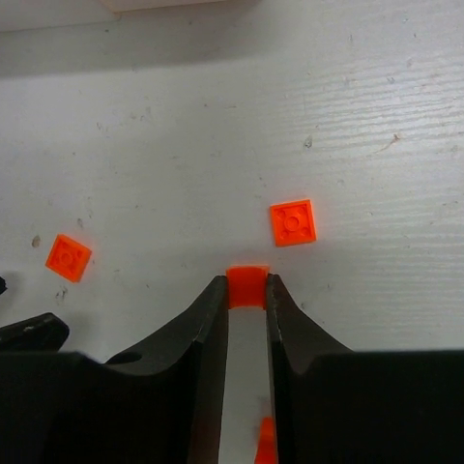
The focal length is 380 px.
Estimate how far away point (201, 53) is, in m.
0.15
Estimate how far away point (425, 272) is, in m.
0.14
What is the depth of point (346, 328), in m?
0.15
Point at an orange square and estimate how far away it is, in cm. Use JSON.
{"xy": [246, 279], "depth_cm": 14.9}
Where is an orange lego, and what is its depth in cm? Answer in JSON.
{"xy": [68, 260], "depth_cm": 17.0}
